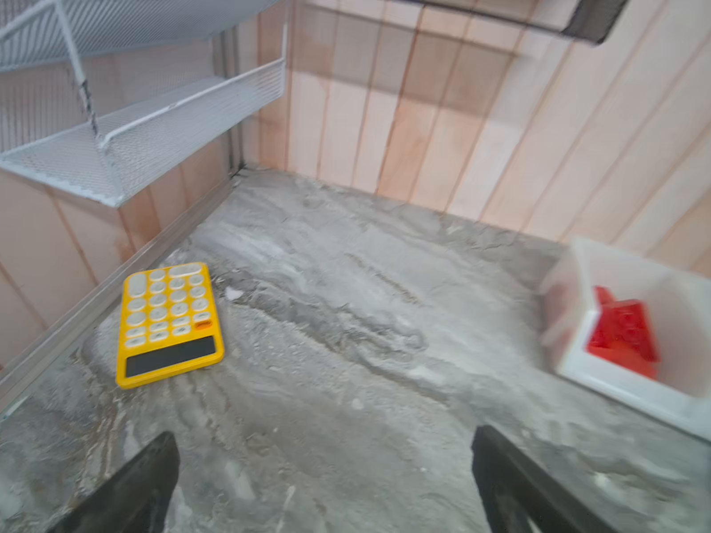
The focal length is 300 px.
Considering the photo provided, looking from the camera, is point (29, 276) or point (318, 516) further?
point (29, 276)

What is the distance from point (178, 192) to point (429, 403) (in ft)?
1.533

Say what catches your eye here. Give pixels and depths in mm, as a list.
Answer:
- yellow calculator [168, 323]: 275 mm

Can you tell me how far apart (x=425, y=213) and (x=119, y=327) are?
47.1 centimetres

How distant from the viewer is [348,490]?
0.227 metres

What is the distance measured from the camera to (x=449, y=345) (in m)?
0.347

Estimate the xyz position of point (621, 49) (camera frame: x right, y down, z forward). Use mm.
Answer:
(349, -270, 445)

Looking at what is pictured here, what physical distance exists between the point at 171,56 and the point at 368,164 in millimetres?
338

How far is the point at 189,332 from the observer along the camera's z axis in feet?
0.893

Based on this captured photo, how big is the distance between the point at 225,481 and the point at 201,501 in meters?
0.018

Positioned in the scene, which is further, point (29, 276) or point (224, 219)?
point (224, 219)

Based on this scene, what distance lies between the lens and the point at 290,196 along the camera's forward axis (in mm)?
508

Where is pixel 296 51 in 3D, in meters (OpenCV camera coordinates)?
(-0.100, -0.329, 0.492)

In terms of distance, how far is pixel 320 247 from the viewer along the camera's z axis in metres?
0.427

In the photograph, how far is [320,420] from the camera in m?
0.258

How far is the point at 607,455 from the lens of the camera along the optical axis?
11.57 inches

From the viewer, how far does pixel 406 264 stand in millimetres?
435

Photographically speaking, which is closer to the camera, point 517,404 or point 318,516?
point 318,516
